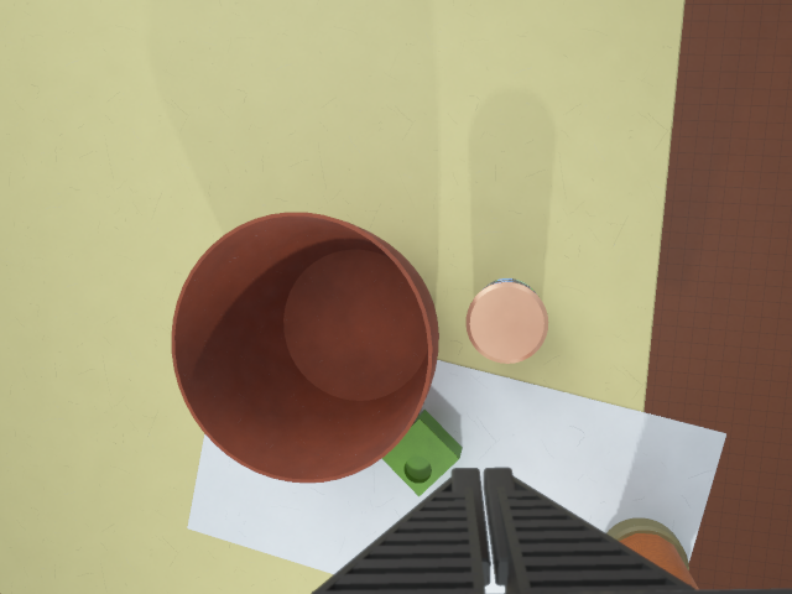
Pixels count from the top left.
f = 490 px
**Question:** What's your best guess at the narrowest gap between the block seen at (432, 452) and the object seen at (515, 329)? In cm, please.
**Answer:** 11 centimeters

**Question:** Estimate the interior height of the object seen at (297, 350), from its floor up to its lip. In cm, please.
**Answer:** 16 centimeters

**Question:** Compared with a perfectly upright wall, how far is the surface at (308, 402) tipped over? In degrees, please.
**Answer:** 13 deg

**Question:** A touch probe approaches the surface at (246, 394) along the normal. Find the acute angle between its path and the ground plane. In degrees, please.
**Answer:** 8 deg

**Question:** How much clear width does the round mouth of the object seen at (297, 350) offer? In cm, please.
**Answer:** 22 centimeters

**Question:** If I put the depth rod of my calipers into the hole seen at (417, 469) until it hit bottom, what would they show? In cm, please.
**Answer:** 1 centimeter

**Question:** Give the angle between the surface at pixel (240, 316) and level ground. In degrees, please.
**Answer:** 80 deg

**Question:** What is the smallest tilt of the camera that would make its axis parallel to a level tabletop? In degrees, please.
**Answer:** 76 deg

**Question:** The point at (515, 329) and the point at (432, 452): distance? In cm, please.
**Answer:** 19 centimeters

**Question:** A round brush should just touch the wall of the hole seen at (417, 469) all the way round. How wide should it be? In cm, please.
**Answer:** 3 centimeters

